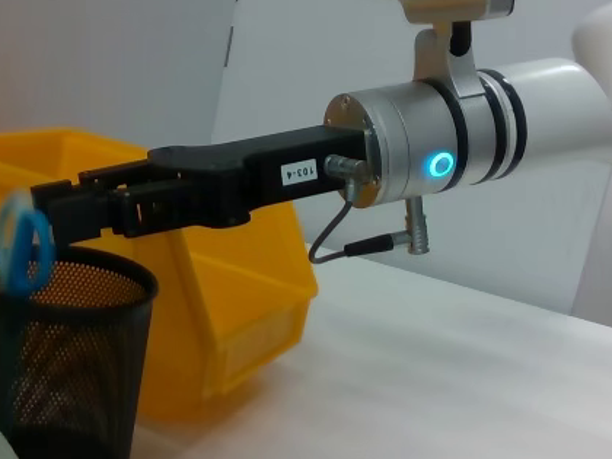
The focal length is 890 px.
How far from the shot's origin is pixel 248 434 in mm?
504

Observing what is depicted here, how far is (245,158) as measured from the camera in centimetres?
37.6

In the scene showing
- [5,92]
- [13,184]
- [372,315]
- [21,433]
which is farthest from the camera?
[372,315]

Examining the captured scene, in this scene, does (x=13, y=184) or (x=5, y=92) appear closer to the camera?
(x=13, y=184)

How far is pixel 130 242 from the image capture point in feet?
1.54

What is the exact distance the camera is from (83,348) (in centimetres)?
36.6

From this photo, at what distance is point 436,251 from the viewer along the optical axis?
910 mm

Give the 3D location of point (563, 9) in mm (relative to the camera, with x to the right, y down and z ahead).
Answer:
(233, -201, 826)

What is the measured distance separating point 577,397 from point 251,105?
0.45 meters

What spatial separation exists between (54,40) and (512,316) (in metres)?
0.47

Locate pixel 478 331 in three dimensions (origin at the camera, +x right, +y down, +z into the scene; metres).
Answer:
(0.144, 0.086, 0.762)

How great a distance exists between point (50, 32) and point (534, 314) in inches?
19.71

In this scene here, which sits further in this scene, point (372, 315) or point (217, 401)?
point (372, 315)

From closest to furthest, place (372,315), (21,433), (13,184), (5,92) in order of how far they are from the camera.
(21,433)
(13,184)
(5,92)
(372,315)

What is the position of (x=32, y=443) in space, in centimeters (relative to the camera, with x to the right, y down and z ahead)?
(-11.5, 9.0, 37.2)

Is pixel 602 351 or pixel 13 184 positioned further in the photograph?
pixel 602 351

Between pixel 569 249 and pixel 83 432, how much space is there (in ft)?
1.96

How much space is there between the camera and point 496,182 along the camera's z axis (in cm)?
87.5

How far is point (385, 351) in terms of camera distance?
675mm

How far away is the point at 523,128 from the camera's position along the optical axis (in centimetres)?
41.2

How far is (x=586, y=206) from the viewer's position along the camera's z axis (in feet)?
2.79

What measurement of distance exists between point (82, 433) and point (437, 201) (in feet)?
1.90

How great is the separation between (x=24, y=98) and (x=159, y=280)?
0.24 m
